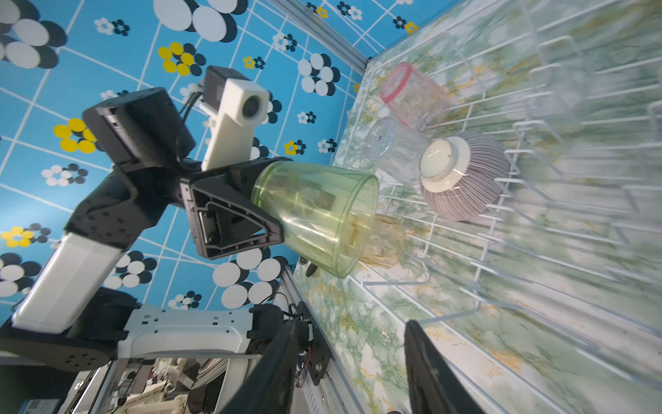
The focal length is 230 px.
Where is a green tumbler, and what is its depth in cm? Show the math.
Pixel: (320, 199)
Edges: (297, 252), (326, 166)
Size in pixels = √((326 − 297)² + (252 − 166)²) = 91 px
Actual size ≈ 6.7 cm
Depth = focal length × actual size / size in pixels = 230 × 6.7 / 91 = 16.9 cm
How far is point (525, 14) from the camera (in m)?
0.339
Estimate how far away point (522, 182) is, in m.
0.265
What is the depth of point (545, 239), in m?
0.240
